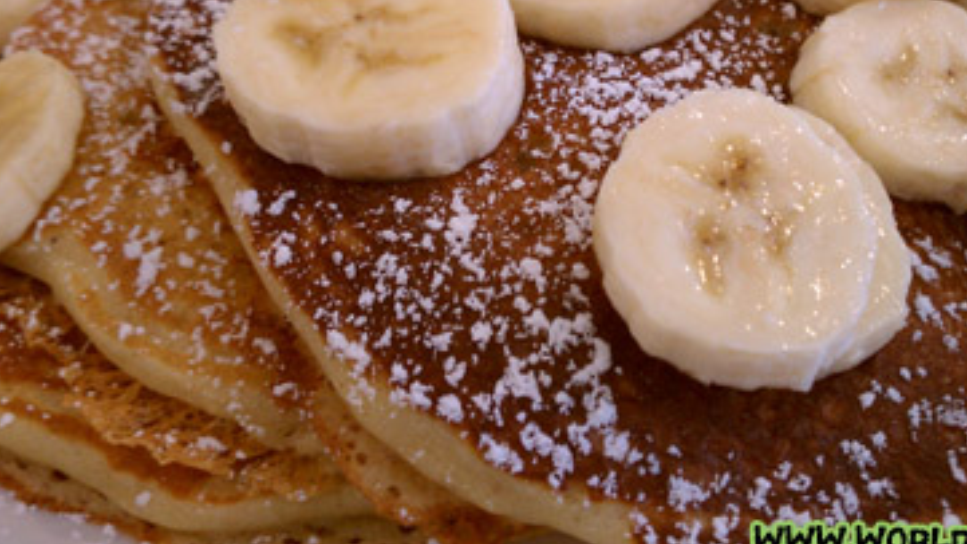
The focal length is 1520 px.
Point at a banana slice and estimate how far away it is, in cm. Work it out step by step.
Pixel: (373, 68)
Edges: (218, 57), (523, 79)
Size in pixels = sqrt((523 - 218)^2 + (79 - 57)^2) = 306 px
Physical size ≈ 3.8 cm
Distance = focal length * physical size / size in pixels = 1520 * 3.8 / 306 = 18.9 cm
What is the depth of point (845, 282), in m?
0.177
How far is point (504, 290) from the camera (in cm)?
18.4
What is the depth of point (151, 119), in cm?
20.8
